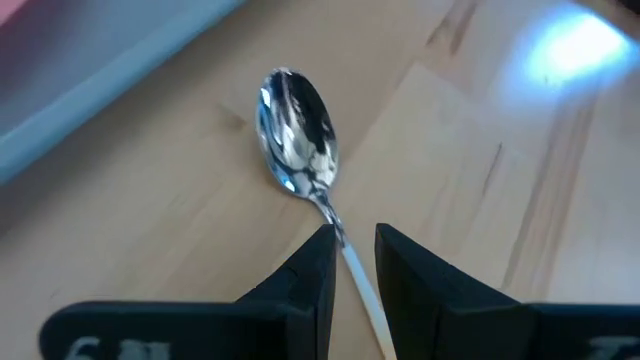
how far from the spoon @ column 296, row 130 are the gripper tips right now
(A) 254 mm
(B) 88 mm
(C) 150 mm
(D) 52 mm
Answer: D
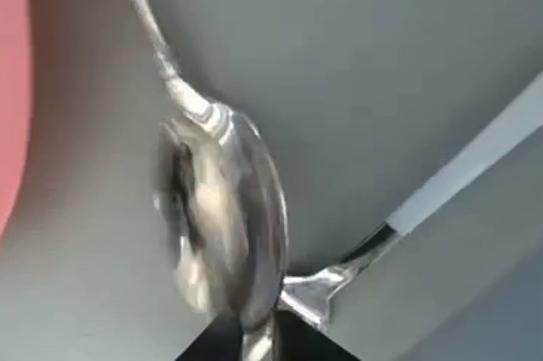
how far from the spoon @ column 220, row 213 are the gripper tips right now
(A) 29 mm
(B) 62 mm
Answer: A
